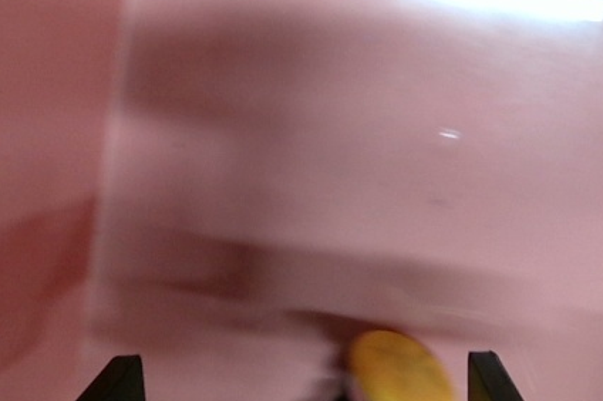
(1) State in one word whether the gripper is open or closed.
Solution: Open
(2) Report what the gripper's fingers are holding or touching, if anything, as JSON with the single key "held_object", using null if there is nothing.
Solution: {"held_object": null}
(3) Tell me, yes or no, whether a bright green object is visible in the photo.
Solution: No, nothing bright green.
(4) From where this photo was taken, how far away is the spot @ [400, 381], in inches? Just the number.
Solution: 7.1
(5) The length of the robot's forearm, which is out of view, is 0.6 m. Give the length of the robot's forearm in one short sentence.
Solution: The robot's forearm is 0.6 m long.
